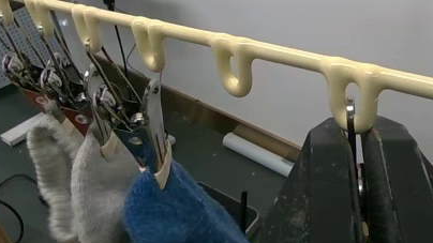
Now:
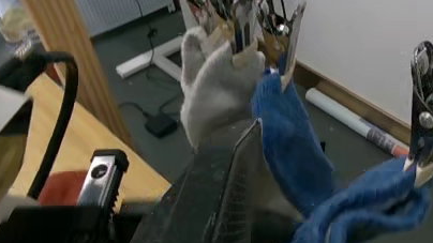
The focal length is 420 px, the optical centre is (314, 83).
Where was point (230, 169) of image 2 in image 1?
on the gripper
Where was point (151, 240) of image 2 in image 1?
on the gripper
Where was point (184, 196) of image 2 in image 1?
on the gripper
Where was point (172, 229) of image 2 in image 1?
on the gripper
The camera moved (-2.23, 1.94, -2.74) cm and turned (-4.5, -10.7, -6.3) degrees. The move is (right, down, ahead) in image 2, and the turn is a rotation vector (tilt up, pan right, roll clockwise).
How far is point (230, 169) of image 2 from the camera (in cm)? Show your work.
Match in image 1: it moves with the camera, so can't triangulate
Estimated depth ~ 7.4 cm
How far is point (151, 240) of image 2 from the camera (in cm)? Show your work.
Match in image 1: it moves with the camera, so can't triangulate
Estimated depth ~ 6.2 cm
